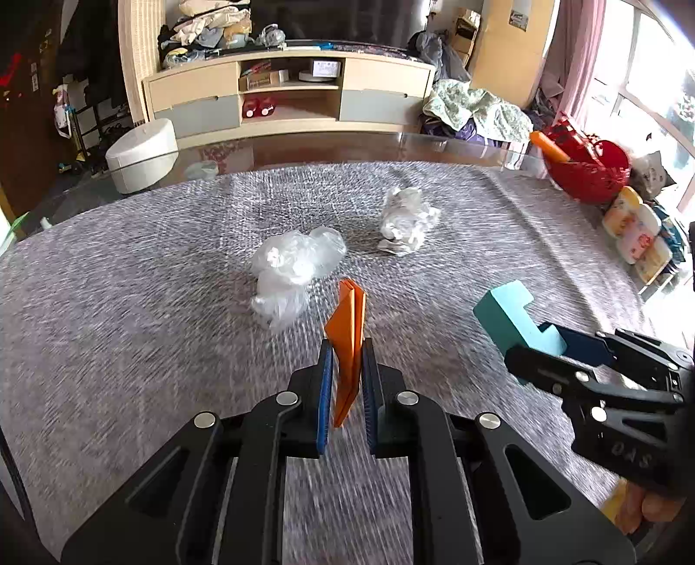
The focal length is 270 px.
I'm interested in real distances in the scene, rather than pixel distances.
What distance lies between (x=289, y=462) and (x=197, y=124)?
1.42 m

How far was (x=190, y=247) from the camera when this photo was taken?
0.18m

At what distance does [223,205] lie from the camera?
211 millimetres

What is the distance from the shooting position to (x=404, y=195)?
179 millimetres

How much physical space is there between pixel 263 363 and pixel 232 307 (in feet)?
0.14

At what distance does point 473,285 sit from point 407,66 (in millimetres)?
1362

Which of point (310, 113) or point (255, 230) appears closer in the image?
point (255, 230)

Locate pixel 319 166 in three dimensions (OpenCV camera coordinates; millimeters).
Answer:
(-31, -118, 261)

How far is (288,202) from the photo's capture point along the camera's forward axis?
220mm

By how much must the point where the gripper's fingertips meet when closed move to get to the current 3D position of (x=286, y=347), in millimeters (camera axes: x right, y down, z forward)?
(-34, 2, 11)

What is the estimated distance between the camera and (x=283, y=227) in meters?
0.20

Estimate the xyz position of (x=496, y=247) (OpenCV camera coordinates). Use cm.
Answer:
(13.5, -2.9, 21.7)

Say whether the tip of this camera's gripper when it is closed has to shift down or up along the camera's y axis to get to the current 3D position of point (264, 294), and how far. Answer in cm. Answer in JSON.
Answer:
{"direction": "up", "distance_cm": 2.7}

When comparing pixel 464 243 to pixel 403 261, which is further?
pixel 464 243

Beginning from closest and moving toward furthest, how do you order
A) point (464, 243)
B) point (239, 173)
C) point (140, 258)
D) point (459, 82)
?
point (140, 258)
point (464, 243)
point (239, 173)
point (459, 82)

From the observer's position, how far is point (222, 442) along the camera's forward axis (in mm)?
62

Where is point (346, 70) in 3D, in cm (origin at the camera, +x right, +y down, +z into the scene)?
(-0.9, -99.1, 98.2)

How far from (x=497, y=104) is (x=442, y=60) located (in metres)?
0.41

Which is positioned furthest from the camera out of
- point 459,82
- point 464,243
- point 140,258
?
point 459,82

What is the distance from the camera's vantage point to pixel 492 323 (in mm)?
136

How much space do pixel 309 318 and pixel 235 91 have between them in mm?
1306

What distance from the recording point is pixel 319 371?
0.10 meters

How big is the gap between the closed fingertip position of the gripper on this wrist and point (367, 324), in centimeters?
3.0

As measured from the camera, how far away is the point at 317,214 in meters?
0.21

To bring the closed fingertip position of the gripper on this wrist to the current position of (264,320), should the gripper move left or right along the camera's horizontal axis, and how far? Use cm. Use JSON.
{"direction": "left", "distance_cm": 4.9}

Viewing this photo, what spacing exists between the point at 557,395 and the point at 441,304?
0.10 m

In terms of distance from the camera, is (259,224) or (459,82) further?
(459,82)
